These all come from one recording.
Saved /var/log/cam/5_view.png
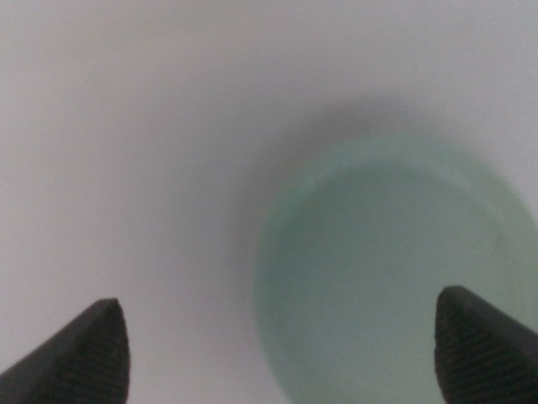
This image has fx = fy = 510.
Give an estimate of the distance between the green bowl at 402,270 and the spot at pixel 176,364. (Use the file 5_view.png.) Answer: 15.1 cm
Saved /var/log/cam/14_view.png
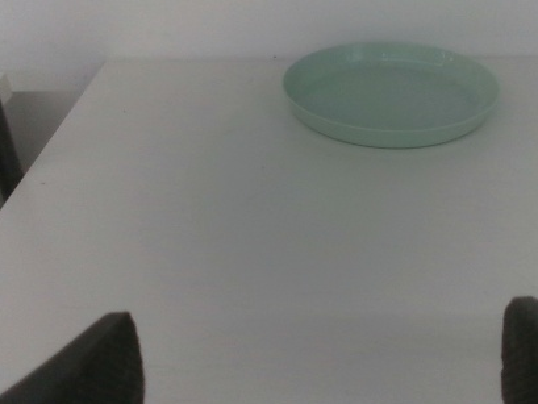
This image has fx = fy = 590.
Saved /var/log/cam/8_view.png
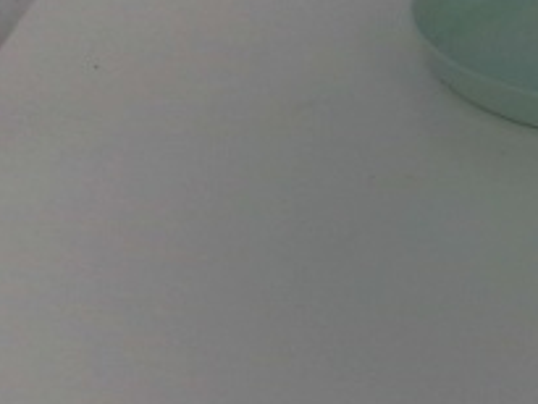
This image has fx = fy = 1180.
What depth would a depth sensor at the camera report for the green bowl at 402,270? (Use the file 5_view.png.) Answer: 32.5 cm
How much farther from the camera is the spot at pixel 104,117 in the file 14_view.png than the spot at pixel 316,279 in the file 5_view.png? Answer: 21.9 cm
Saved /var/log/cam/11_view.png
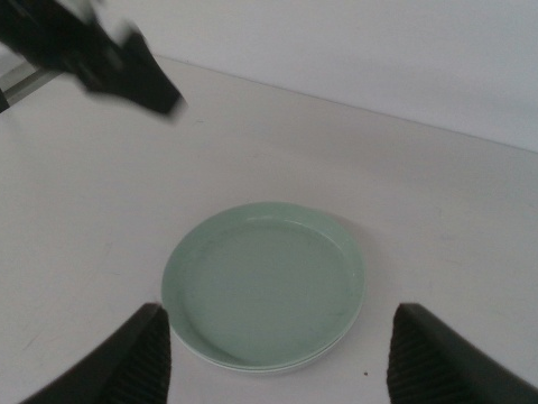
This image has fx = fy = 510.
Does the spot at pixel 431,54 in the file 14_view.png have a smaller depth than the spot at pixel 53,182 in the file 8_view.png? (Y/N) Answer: N
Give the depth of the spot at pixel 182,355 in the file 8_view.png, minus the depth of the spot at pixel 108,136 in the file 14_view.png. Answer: -13.4 cm
